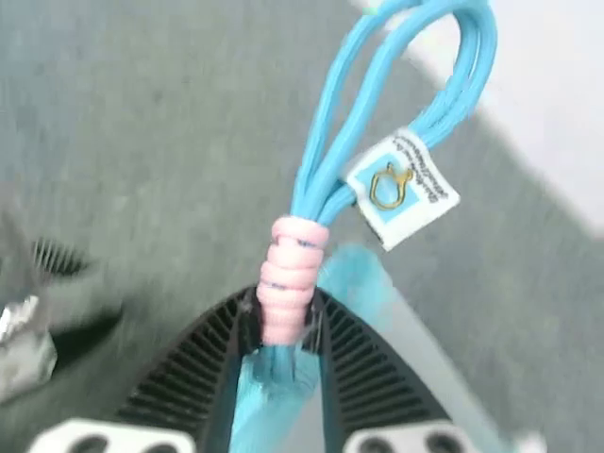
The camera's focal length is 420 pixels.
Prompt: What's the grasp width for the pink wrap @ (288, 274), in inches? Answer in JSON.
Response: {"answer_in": 0.7}

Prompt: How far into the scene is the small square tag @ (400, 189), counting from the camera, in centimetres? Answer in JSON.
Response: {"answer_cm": 12.4}

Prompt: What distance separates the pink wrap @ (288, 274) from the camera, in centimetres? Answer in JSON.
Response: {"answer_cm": 12.2}

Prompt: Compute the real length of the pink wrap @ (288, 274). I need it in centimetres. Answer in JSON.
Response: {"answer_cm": 3.8}

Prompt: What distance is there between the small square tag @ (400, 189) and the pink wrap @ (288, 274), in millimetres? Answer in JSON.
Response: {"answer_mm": 41}

